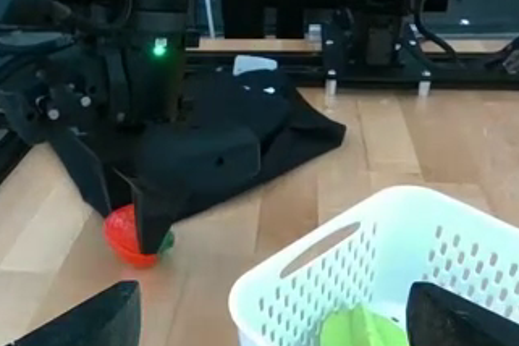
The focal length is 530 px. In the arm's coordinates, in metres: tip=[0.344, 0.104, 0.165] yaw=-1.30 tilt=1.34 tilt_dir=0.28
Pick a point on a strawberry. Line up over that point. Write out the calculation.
Strawberry: at (123, 236)
Going straight down, the gripper lands: below the picture
Error right in the picture ≈ -0.089 m
Error up in the picture ≈ 0.214 m
Picture right, in the arm's axes = (cos(yaw), sin(yaw)) = (cos(-1.30), sin(-1.30)) = (0.267, -0.964)
Picture up, in the arm's axes = (-sin(yaw), cos(yaw)) = (0.964, 0.267)
Move = error right × picture right + error up × picture up = -0.089 × (0.267, -0.964) + 0.214 × (0.964, 0.267) = (0.183, 0.143) m
New position = tip + move = (0.344, 0.104) + (0.183, 0.143) = (0.527, 0.247) m
Distance to move = √(0.183² + 0.143²) = 0.232 m
Lined up before moving (within 0.02 m)? 0.232 ≥ 0.02, so no
